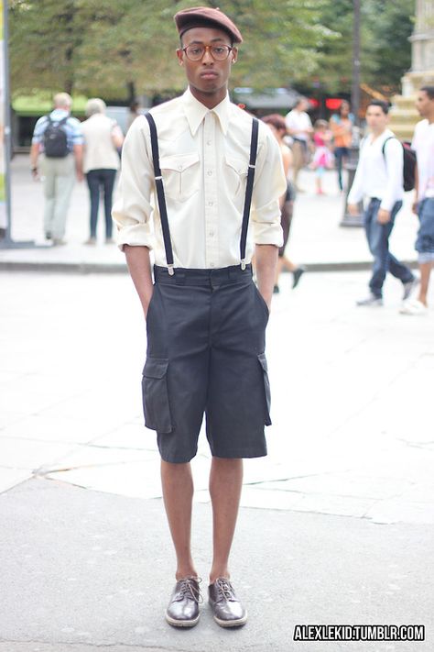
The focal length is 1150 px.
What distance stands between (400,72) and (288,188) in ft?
163

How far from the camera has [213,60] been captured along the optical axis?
3.71m

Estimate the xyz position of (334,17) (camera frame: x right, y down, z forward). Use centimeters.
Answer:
(554, -1449, 5419)

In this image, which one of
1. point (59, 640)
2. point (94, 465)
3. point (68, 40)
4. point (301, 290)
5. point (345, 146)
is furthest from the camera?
point (68, 40)

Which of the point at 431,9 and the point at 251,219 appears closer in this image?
the point at 251,219

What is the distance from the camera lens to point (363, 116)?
58.4 metres

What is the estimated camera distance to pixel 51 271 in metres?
13.8

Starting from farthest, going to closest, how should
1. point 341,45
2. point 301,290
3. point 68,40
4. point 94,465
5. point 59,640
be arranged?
point 341,45 > point 68,40 > point 301,290 > point 94,465 > point 59,640

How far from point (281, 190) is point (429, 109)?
675cm

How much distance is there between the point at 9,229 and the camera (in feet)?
49.8

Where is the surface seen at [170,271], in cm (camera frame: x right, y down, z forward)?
(-15, -18, 378)

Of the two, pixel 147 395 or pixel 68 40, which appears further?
pixel 68 40

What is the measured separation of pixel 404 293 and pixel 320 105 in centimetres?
5224

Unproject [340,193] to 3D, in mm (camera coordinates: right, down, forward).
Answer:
(2813, -3011, 26281)

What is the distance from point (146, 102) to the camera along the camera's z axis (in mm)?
43969

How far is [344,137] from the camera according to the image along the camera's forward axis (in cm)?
2644

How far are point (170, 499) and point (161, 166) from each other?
1.13 meters

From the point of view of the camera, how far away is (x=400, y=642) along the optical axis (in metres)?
3.68

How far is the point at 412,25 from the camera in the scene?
56.2 metres

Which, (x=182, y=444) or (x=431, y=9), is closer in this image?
(x=182, y=444)

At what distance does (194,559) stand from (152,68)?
28.2 metres

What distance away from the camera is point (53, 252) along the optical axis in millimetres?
14820

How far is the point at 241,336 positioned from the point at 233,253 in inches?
10.8
